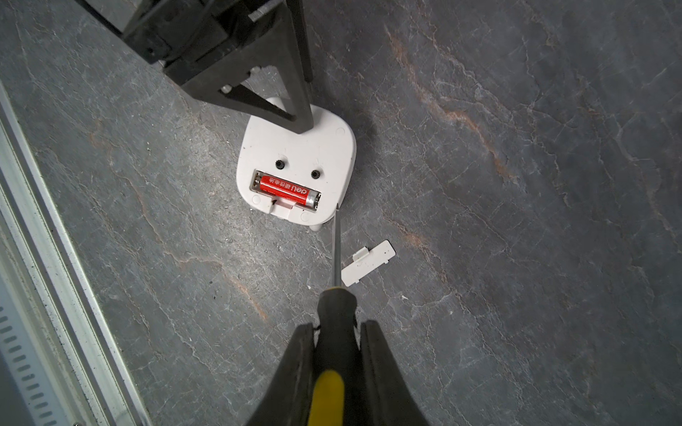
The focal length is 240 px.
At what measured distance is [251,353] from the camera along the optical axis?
0.26m

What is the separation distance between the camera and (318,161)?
0.19 m

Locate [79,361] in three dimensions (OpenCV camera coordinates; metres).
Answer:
(-0.290, 0.153, 0.263)

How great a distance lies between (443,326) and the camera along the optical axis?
0.25m

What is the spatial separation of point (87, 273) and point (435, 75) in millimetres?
399

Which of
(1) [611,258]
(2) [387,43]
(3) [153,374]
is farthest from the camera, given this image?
(3) [153,374]

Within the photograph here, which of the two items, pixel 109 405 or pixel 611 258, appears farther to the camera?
pixel 109 405

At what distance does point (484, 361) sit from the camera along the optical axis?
10.07 inches

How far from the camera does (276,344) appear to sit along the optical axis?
0.841 ft

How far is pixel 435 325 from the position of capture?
25.1 centimetres

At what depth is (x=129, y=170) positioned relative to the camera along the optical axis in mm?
235

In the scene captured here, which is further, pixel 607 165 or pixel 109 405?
pixel 109 405

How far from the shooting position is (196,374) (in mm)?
262

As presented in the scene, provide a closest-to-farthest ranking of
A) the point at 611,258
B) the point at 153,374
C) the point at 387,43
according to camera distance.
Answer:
the point at 387,43 < the point at 611,258 < the point at 153,374

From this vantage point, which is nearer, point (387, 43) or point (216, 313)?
point (387, 43)

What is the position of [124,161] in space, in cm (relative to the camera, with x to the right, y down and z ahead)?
(-21.7, -4.8, 23.4)

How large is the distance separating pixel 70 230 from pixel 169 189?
0.385ft

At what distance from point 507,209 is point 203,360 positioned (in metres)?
0.34

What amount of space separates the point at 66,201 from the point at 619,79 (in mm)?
546

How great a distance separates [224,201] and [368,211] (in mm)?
144

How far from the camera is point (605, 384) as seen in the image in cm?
25.8

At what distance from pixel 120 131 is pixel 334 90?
0.21 metres

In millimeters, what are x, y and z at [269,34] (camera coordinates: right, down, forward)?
(-33, -78, 109)
